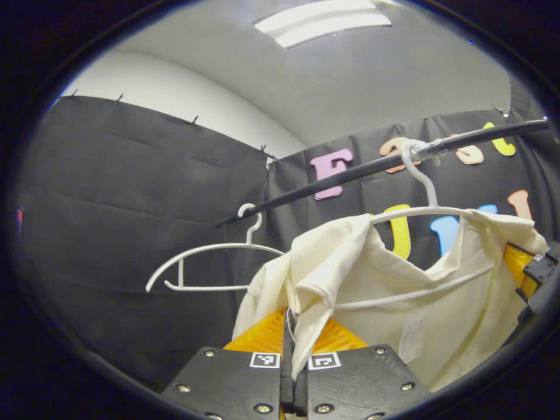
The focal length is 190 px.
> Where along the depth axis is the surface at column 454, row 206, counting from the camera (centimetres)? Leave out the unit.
56.0
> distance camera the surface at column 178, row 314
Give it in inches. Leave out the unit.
23.4
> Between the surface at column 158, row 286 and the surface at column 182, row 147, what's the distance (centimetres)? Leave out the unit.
84.8
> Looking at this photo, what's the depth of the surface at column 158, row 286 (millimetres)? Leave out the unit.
592
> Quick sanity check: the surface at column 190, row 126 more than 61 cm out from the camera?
yes
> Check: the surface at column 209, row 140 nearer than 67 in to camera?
yes
